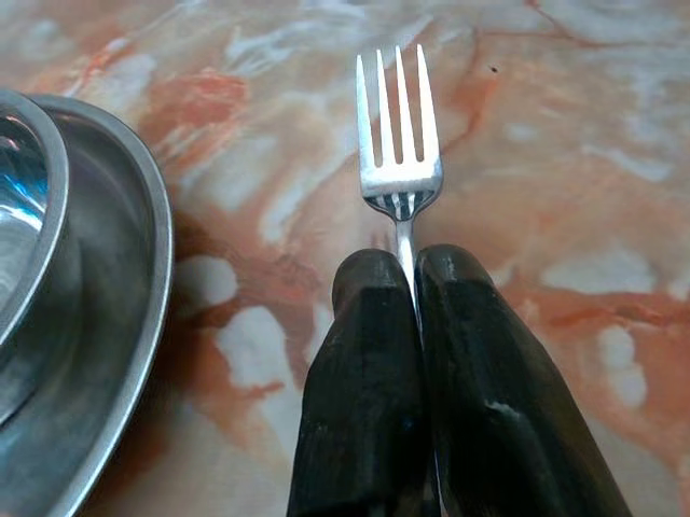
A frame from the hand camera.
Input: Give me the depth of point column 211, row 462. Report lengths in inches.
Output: Approximately 5 inches.
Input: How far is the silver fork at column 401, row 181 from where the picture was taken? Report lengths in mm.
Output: Approximately 125 millimeters.
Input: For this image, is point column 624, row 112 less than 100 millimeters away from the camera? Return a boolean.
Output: False
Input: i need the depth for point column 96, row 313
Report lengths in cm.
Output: Approximately 15 centimeters.
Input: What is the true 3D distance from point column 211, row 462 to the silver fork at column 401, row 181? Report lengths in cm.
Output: Approximately 10 centimeters.
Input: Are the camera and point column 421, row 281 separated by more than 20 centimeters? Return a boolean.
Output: False
